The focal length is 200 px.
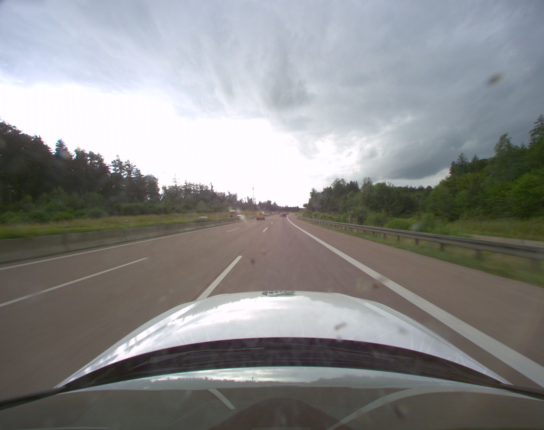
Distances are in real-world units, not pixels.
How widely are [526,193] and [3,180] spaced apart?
127 m

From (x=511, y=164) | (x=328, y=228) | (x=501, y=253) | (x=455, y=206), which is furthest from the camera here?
(x=455, y=206)

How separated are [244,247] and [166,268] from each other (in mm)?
3989

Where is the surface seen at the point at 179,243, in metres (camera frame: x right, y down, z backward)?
(-5.54, 1.67, -11.67)

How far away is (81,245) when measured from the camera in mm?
9961

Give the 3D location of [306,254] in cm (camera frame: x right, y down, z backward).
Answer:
(116, 152, -775)

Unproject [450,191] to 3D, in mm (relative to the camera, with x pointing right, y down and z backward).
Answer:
(38709, -4860, -45231)

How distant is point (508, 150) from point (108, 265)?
56.6 meters

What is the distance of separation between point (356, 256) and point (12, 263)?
1197cm

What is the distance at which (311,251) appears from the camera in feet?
27.5

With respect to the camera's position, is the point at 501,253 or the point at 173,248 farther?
the point at 173,248

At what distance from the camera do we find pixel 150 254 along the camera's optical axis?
822 cm

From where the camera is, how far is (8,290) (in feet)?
14.4

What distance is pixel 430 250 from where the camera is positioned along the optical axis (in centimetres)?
764

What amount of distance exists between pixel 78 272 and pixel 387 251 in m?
10.1

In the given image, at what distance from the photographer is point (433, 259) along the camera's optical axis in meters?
6.56

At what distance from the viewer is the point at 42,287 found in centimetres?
449

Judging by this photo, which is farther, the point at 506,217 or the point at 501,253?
the point at 506,217

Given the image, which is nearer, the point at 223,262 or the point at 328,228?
the point at 223,262

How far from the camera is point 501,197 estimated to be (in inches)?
1185

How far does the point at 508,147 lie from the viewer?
1417 inches

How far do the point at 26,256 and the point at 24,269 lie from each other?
248 cm

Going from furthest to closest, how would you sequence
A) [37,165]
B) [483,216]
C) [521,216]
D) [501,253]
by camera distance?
[37,165] → [483,216] → [521,216] → [501,253]
